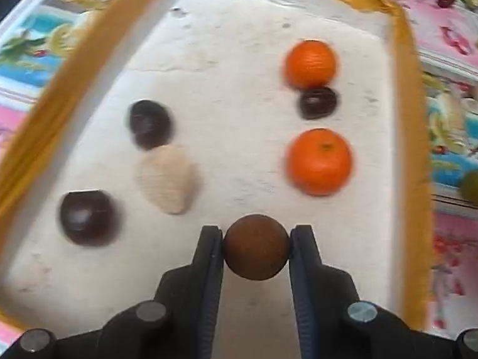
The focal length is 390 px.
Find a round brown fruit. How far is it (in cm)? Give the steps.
Location: (257, 246)
Endpoints: (257, 214), (257, 281)
Size in pixels = 281 − 214 = 67 px
Real size ≈ 2.0 cm
Distance = focal length × real size / size in pixels = 390 × 2.0 / 67 = 11.6 cm
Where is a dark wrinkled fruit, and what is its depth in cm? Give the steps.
Location: (318, 102)
Endpoints: (297, 106), (339, 101)
Size in pixels = √((339 − 297)² + (106 − 101)²) = 42 px
Real size ≈ 2.7 cm
Distance = focal length × real size / size in pixels = 390 × 2.7 / 42 = 25.1 cm
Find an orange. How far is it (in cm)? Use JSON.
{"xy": [318, 160], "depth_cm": 18.8}
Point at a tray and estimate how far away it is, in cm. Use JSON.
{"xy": [411, 146], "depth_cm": 20.8}
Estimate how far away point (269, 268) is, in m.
0.11
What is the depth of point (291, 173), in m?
0.20
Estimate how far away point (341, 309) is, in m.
0.08
